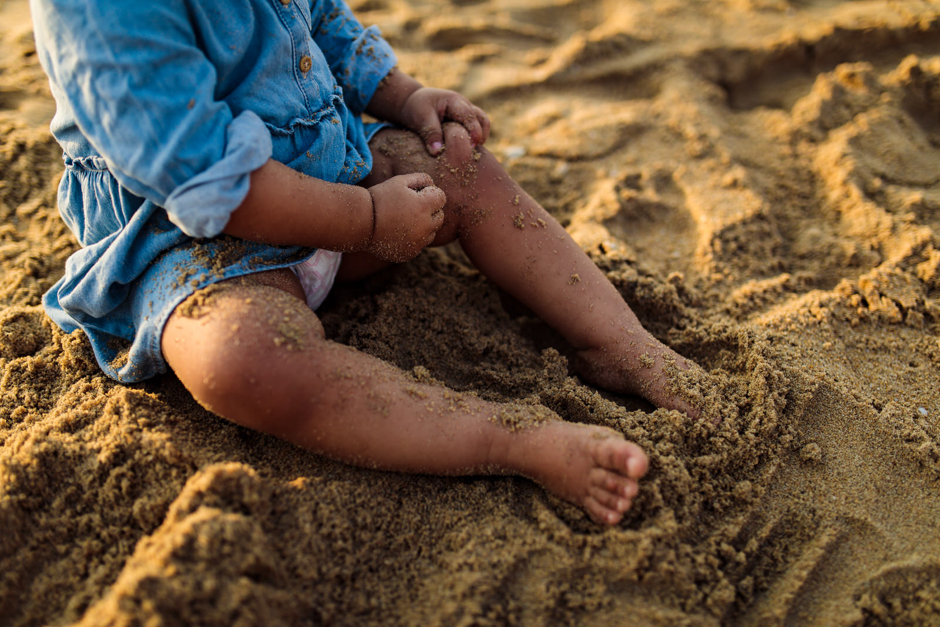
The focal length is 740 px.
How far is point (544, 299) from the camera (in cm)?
60.3
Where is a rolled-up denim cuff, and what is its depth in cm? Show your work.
Location: (222, 180)
Edge pixels: (183, 231), (263, 122)
Apparent span = √((263 - 183)² + (231 - 122)²) = 135 px
Physical span ≈ 8.5 cm
Depth = focal length · physical span / apparent span = 740 · 8.5 / 135 = 46.6 cm
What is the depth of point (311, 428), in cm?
48.5
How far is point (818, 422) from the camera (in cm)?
54.7
